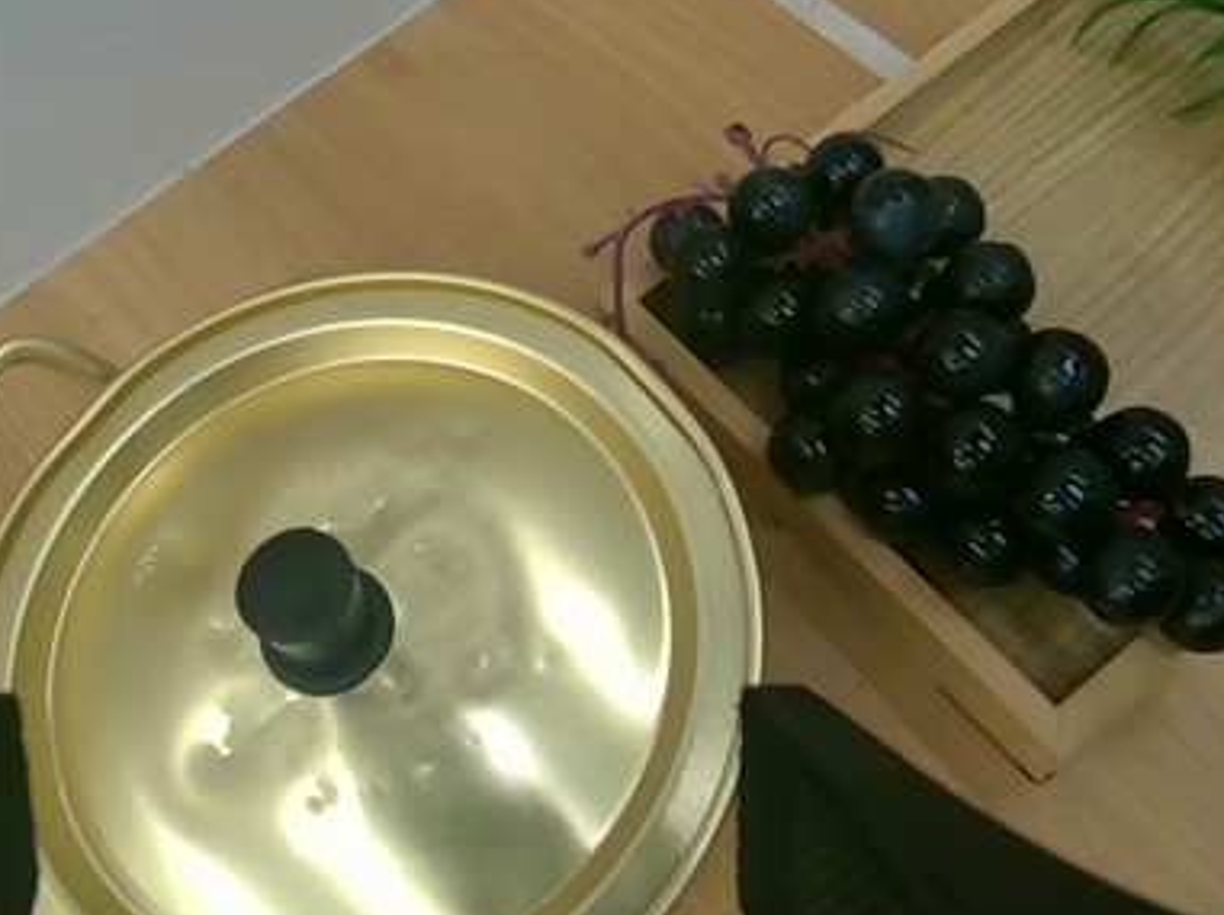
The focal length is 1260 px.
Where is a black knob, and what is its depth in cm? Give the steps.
Location: (316, 611)
Opposite edges: (252, 553), (372, 674)
Size in pixels = √((372 − 252)² + (674 − 553)²) = 170 px
True size ≈ 3.4 cm
Distance from the camera = focal length × true size ÷ size in pixels = 1260 × 3.4 ÷ 170 = 25.2 cm
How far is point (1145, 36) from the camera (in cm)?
36.6
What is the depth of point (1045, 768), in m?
0.280
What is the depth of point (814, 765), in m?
0.096
